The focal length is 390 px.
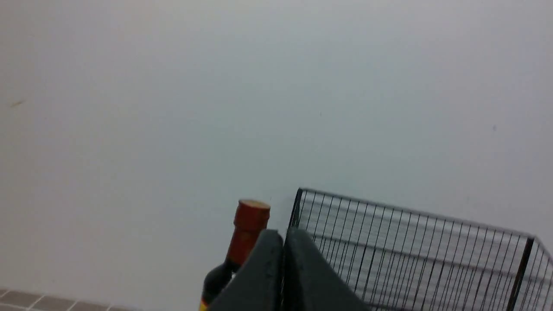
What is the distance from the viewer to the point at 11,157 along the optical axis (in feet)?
1.809

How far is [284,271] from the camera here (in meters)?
0.093

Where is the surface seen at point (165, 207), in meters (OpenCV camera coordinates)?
(-0.167, 0.070, 0.577)

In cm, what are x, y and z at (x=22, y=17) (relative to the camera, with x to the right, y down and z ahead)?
(-34.6, -19.4, 52.8)

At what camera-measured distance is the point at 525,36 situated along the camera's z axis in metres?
0.580

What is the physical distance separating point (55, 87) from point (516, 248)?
73.2 cm

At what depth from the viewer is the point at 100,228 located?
575mm

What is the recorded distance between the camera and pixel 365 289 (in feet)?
2.011

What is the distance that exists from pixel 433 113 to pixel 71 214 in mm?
553

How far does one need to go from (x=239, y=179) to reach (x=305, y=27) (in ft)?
0.784

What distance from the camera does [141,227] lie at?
57.9cm

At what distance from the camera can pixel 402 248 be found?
61.0 centimetres

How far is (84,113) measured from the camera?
0.551 metres

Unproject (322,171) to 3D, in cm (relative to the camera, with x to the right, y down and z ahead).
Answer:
(6.6, 1.6, 58.5)

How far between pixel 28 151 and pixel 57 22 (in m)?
0.184

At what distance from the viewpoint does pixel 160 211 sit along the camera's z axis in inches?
22.73

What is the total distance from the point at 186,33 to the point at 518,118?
507 millimetres

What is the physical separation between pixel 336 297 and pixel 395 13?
22.13 inches
